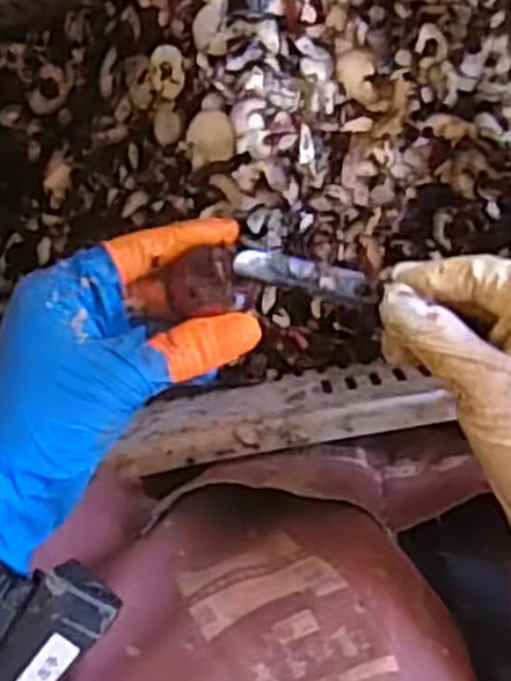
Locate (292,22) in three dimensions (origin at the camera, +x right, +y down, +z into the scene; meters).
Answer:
(0.022, -0.186, 0.516)

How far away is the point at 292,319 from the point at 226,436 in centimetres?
12.0

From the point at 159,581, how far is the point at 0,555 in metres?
0.110

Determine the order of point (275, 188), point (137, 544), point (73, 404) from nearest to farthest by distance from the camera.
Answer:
point (73, 404) → point (137, 544) → point (275, 188)

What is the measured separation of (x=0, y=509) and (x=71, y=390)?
0.049 meters

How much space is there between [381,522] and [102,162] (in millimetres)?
289

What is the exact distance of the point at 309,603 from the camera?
38.9 centimetres

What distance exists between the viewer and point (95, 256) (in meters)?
0.353

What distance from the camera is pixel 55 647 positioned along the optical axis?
13.19 inches

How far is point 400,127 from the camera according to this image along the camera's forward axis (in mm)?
539

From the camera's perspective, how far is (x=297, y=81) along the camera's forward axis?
1.666 feet

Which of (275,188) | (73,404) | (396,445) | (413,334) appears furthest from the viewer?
(396,445)

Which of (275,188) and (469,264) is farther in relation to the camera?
(275,188)

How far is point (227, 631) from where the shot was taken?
1.248ft

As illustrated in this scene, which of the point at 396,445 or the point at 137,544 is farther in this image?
the point at 396,445

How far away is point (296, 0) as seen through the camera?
51.7 cm

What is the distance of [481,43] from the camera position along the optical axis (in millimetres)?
578

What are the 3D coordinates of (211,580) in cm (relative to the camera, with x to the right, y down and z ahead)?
(-2.1, 11.0, 42.2)

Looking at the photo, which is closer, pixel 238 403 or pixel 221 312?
pixel 221 312

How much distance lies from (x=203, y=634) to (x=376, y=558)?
87mm

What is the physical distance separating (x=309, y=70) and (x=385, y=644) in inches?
12.30

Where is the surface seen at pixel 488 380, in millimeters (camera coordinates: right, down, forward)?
(90, 15, 359)

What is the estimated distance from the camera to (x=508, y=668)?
36.7 cm
